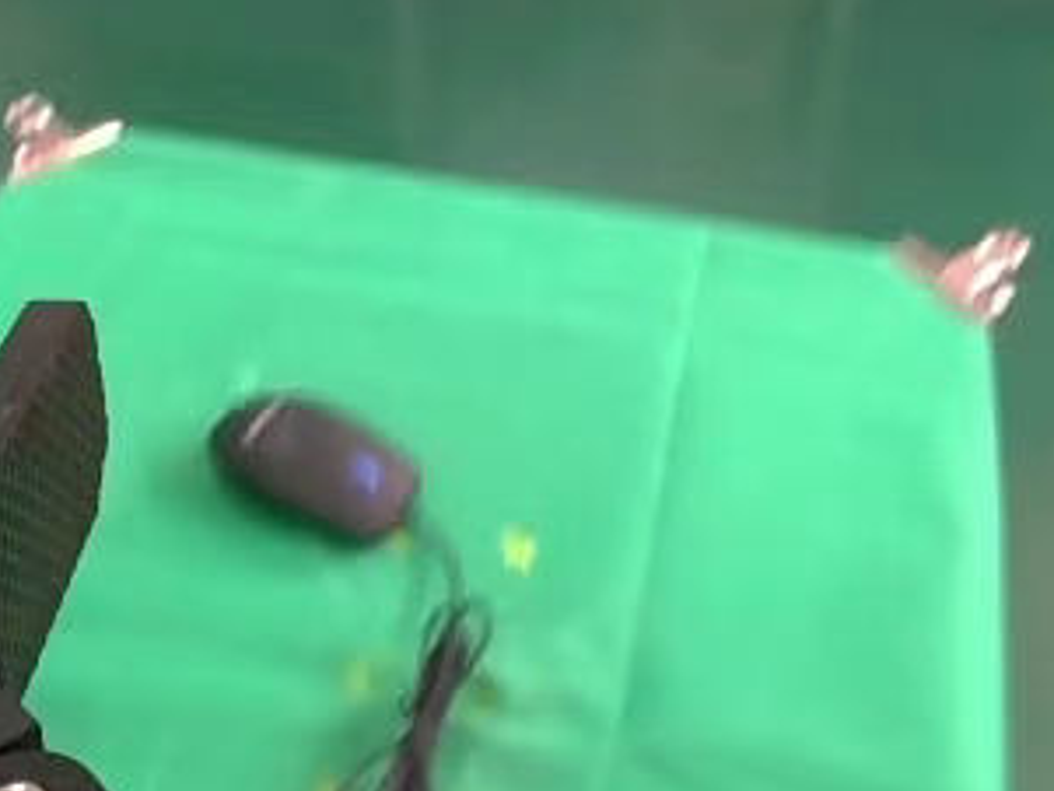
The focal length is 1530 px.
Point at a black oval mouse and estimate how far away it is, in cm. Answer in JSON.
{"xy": [316, 467], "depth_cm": 65.3}
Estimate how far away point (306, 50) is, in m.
2.17
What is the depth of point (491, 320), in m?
0.76
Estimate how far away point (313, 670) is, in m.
0.61
